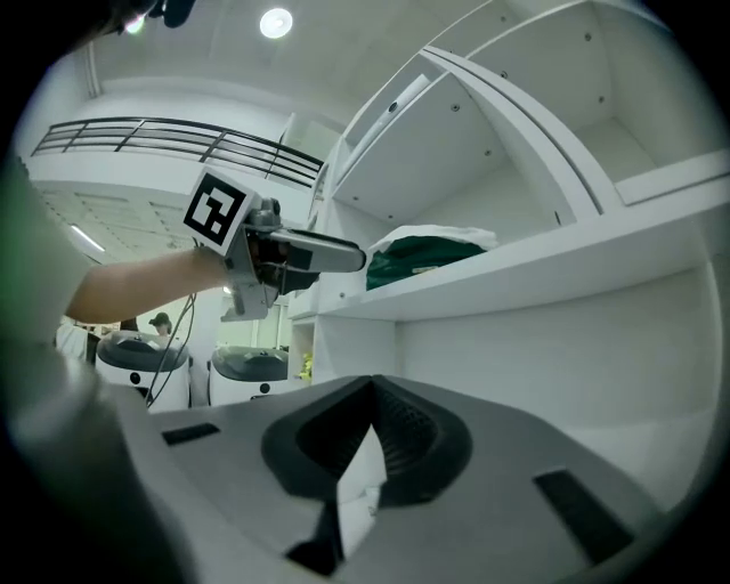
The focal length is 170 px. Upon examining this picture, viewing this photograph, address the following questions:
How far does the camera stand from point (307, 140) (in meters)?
2.523

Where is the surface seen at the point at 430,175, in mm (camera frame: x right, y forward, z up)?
(147, 350, 274)

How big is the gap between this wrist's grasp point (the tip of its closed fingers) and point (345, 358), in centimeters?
28.7

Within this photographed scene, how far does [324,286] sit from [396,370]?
299mm

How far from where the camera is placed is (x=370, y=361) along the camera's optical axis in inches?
16.11

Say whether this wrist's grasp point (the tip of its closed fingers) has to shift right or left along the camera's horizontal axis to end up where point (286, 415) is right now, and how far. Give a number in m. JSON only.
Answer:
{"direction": "left", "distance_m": 0.023}

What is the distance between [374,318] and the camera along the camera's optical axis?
0.417 m

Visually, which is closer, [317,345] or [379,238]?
[317,345]

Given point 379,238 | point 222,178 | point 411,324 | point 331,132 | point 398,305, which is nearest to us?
point 222,178

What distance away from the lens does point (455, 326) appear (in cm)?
34.5

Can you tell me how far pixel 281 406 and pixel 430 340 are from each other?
0.387m

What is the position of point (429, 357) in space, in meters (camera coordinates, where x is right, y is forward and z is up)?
(0.146, 0.383, -0.159)

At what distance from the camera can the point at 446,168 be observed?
32.5cm

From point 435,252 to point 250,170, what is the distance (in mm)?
2710

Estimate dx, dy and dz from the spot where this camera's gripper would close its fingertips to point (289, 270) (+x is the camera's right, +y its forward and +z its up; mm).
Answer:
(-85, 82, 76)

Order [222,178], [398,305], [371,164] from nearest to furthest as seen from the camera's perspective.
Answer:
1. [222,178]
2. [398,305]
3. [371,164]

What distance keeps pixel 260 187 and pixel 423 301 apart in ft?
7.035

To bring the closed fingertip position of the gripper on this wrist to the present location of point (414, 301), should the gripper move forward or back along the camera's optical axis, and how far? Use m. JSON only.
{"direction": "forward", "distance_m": 0.092}

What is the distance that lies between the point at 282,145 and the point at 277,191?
107.7 centimetres

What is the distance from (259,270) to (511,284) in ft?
0.792

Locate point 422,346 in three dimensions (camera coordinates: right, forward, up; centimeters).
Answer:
(13.4, 40.6, -13.7)

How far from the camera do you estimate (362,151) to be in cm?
32.0

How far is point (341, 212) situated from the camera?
445mm

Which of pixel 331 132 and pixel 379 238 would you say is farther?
pixel 331 132

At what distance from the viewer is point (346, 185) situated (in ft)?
1.299

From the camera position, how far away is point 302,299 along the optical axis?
42.8 centimetres

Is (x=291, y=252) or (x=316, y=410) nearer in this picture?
(x=316, y=410)
